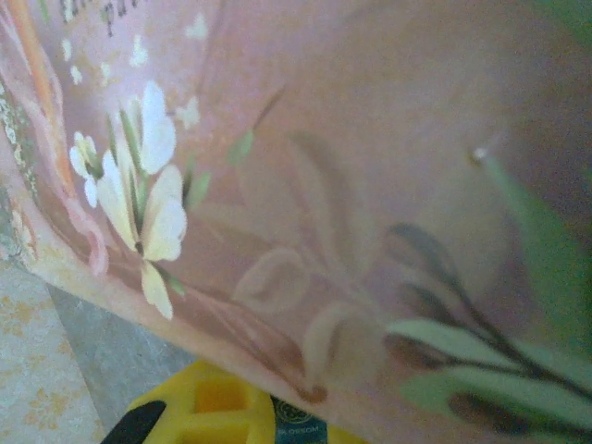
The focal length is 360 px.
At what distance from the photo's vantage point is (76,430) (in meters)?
0.52

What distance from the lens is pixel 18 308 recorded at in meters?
0.51

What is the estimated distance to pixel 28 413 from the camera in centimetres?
49.3

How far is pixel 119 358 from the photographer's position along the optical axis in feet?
1.13

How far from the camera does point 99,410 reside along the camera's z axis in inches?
17.81

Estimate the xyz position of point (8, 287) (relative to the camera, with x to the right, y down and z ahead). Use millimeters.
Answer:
(-416, 97, 512)

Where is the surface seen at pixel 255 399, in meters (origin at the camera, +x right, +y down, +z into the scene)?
(-0.008, 0.031, 0.062)

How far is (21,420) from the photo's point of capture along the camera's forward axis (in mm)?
487

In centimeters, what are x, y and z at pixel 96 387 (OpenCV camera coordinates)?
(-24.6, 20.3, 43.3)

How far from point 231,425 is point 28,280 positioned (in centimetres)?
61.3

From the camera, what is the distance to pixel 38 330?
523 mm

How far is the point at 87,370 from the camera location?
0.44 m

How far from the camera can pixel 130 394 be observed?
1.153ft
